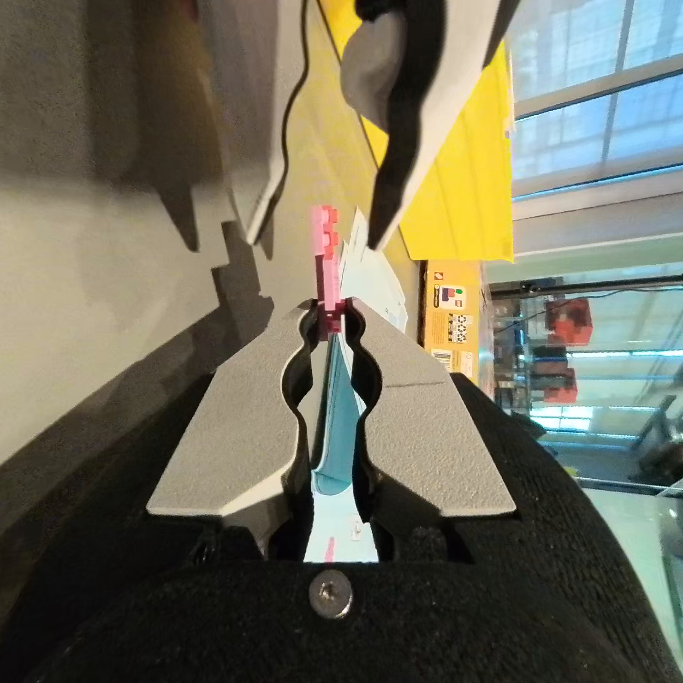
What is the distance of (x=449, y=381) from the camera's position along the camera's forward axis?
0.309ft

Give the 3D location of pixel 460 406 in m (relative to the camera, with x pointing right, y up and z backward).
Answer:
(0.027, -0.015, -0.086)

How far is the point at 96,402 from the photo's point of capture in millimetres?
104

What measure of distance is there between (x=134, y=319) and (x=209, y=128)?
8.6 centimetres

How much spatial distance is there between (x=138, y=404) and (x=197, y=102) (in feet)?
0.381

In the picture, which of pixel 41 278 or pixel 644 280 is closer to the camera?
pixel 41 278

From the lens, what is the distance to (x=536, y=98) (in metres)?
2.615

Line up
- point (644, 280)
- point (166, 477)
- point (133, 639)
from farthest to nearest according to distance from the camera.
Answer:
point (644, 280) → point (166, 477) → point (133, 639)

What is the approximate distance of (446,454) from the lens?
2.96 inches

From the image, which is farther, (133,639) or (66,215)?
(66,215)

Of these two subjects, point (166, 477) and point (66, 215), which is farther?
point (66, 215)

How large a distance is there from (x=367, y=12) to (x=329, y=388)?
17.0 cm

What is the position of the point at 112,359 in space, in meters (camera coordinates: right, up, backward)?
(-0.068, -0.006, -0.109)

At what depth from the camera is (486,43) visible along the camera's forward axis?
11.2 centimetres

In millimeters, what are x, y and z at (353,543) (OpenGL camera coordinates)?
(8, -135, -248)

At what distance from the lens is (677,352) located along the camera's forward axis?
4.760 m

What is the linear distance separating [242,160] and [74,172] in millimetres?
47

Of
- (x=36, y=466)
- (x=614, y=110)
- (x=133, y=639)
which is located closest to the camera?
(x=133, y=639)

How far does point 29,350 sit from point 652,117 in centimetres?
369.6

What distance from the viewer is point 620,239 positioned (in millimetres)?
2934

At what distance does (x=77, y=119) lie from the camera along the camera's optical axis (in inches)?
4.02

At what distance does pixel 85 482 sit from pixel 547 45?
127.89 inches

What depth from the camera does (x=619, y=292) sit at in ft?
13.389
